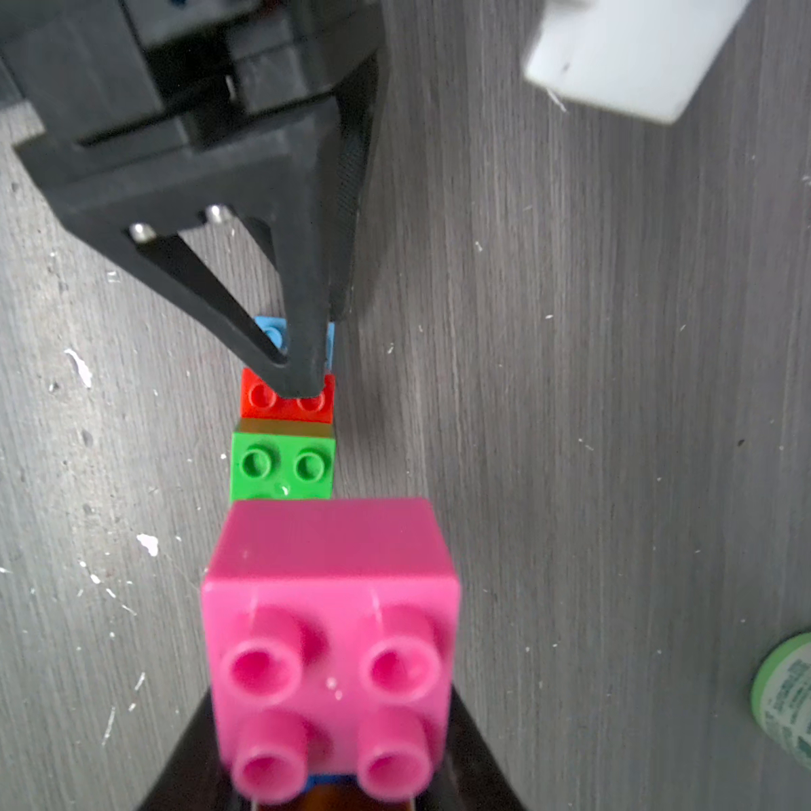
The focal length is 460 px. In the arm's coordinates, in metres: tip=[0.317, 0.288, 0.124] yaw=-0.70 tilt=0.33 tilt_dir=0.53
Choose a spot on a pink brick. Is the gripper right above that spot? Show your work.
Pink brick: at (329, 592)
Where the gripper would land: (325, 492)
Error right in the picture: about -0.006 m
Error up in the picture: about 0.035 m (measured in the arm's xy plane; from this camera angle, the point appears below the landing spot)
Picture right, in the arm's axes = (cos(yaw), sin(yaw)) = (cos(-0.70), sin(-0.70)) = (0.765, -0.644)
Picture up, in the arm's axes = (-sin(yaw), cos(yaw)) = (0.644, 0.765)
Move = error right * picture right + error up * picture up = -0.006 * (0.765, -0.644) + 0.035 * (0.644, 0.765) = (0.018, 0.031) m
Target = tip + move = (0.317, 0.288) + (0.018, 0.031) = (0.335, 0.319) m
Distance to move = sqrt(0.018^2 + 0.031^2) = 0.036 m
Lined up (within 0.02 m)? 0.036 >= 0.02, so no
